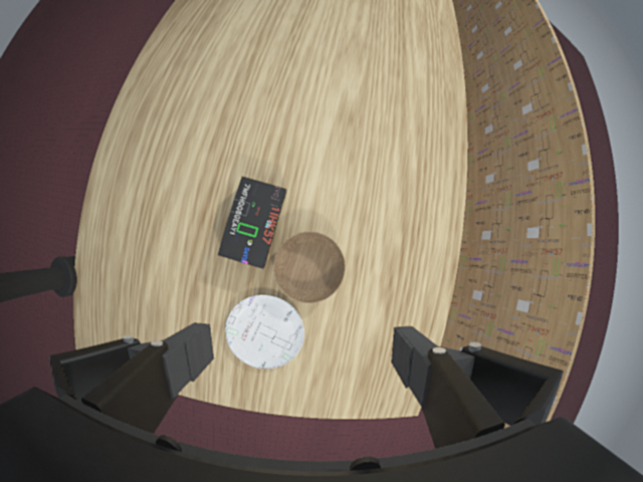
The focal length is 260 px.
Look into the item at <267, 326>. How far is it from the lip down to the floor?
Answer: Around 1.0 cm
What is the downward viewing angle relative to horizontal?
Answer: Around 81 degrees
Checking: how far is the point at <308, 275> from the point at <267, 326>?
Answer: Around 12.0 cm
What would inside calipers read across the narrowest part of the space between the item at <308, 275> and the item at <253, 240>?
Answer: Around 1.3 cm
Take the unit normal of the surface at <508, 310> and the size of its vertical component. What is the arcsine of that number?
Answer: Around 0 degrees
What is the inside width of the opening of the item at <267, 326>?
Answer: Around 13.9 cm
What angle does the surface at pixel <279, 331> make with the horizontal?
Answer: Around 0 degrees
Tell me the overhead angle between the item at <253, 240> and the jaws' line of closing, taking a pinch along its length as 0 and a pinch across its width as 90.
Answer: Around 74 degrees
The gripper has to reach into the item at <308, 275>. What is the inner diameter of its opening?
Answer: Around 11.7 cm
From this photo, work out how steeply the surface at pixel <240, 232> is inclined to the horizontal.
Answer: Around 0 degrees
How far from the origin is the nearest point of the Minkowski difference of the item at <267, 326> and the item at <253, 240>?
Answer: Around 4.9 cm
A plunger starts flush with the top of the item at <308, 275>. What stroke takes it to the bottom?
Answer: Around 3.4 cm
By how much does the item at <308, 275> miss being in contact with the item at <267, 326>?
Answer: Around 1.8 cm
